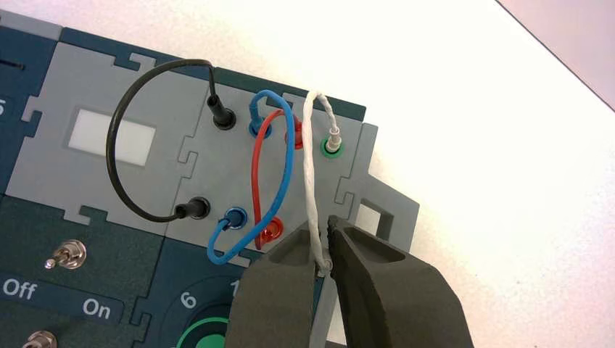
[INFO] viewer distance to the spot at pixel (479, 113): 289 mm
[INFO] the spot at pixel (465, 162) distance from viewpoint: 285 mm
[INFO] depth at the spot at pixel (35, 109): 188 mm
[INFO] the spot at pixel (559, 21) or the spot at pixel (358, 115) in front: the spot at pixel (358, 115)
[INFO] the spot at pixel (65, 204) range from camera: 184 mm
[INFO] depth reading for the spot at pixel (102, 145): 188 mm
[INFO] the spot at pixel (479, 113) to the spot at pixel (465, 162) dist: 49 mm
